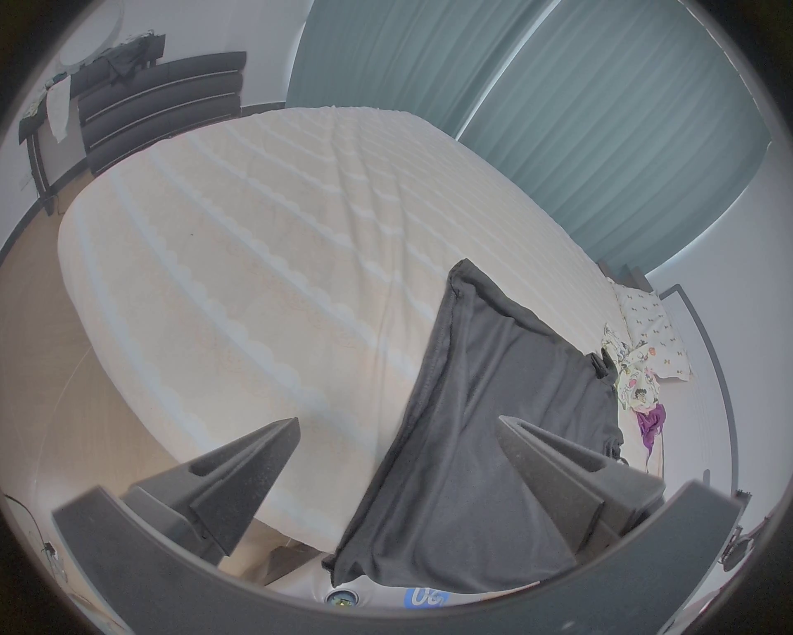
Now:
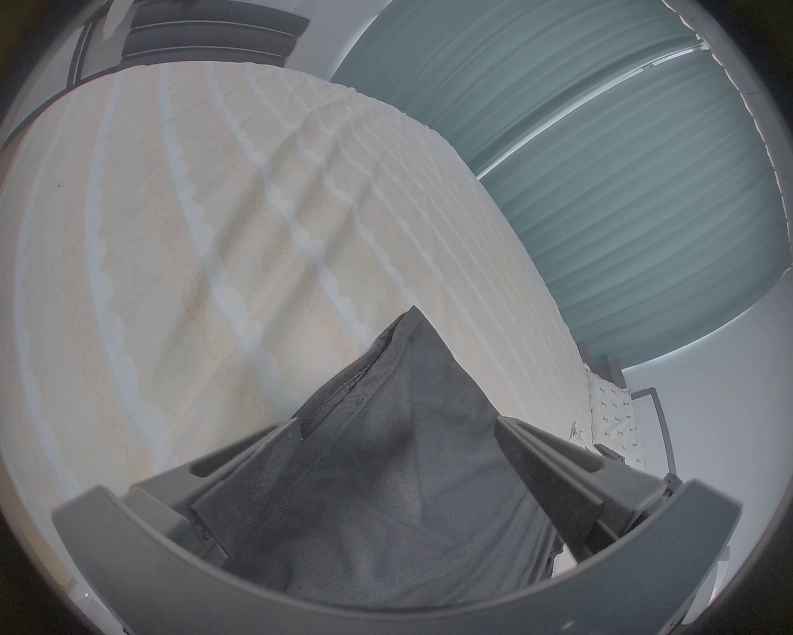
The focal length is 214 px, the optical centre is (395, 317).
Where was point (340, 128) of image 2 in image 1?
[354, 148]
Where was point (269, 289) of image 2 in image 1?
[389, 258]
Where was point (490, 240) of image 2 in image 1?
[488, 192]
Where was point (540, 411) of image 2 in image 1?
[567, 311]
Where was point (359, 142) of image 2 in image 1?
[371, 153]
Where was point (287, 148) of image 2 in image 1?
[341, 176]
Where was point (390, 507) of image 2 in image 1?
[489, 355]
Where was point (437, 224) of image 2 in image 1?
[448, 196]
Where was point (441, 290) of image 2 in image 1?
[469, 239]
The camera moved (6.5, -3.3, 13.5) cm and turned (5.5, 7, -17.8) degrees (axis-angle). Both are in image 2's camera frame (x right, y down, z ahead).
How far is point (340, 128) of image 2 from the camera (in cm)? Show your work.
In image 1: (354, 148)
Lens distortion: too large to triangulate
Depth by eye ~ 27.8 cm
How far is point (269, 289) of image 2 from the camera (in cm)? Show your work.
In image 1: (389, 258)
Lens distortion: too large to triangulate
Depth by eye ~ 13.3 cm
